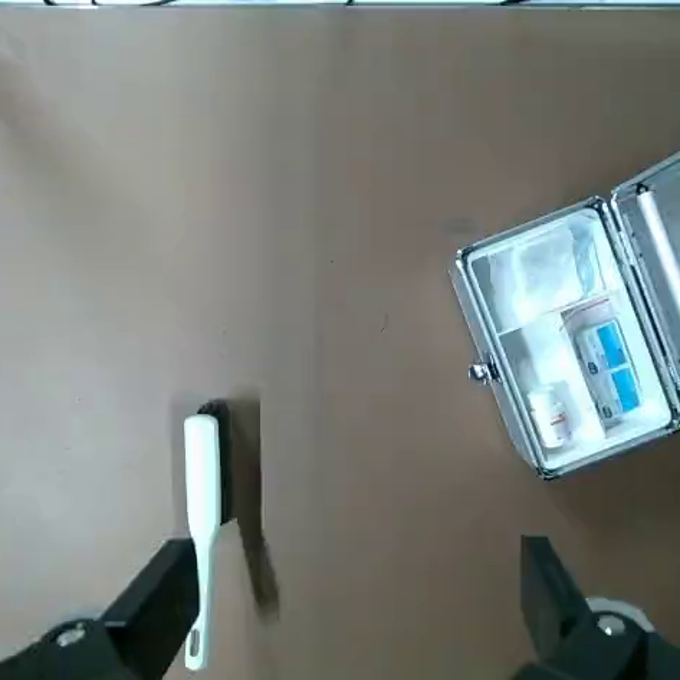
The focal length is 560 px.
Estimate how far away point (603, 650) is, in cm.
8.9
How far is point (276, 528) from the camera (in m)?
0.681
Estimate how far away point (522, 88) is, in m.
0.662
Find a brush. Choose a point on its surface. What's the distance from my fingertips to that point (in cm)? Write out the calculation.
Where the fingertips would meet: pixel (363, 542), depth ≈ 15.6 cm
Brush: pixel (209, 488), depth ≈ 62.9 cm
Ahead = object depth - fingertip depth = 62.9 - 15.6 = 47.3 cm
Right of the fingertips ≈ -20.1 cm
Down from the fingertips ≈ 10.5 cm
Total distance = √(ahead² + right² + down²) = √(47.3² + (-20.1)² + 10.5²) = 52.5 cm
